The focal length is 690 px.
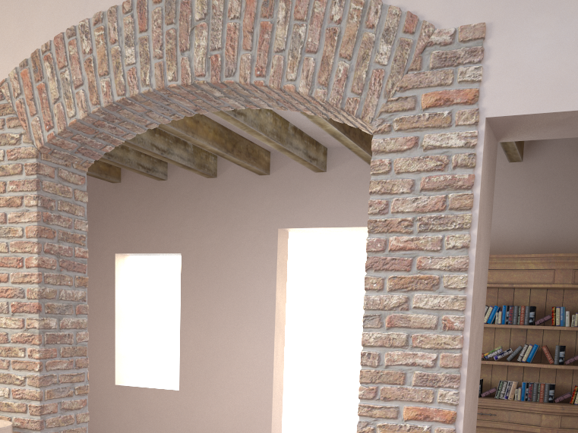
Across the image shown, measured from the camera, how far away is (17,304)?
3687 mm

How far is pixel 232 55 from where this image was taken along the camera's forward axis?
3.34m

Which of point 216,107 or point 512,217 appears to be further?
point 512,217

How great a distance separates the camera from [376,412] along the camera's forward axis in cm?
283

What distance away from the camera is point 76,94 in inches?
144

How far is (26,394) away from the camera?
3596 millimetres

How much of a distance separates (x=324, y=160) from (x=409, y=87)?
3.24 meters

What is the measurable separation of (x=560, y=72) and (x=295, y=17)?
111 cm

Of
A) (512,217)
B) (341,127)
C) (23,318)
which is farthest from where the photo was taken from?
(512,217)

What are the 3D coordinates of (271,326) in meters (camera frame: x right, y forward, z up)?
(-0.16, 6.26, -0.97)

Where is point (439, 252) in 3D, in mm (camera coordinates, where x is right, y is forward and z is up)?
(605, 2843, -141)

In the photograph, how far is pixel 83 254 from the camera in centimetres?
399

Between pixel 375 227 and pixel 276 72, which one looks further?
pixel 276 72

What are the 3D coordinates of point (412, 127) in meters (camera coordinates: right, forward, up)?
(0.49, 2.96, 0.34)

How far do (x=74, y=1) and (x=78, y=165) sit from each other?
2.59ft

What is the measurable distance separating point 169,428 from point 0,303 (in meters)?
3.24

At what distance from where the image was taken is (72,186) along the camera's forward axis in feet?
13.0

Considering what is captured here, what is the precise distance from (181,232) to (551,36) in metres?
4.50

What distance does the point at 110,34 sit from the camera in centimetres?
363

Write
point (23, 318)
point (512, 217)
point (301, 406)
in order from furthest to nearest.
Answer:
point (301, 406)
point (512, 217)
point (23, 318)

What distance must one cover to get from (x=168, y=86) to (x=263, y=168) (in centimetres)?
292

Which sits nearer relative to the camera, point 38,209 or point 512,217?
point 38,209

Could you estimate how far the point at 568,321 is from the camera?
16.7 ft
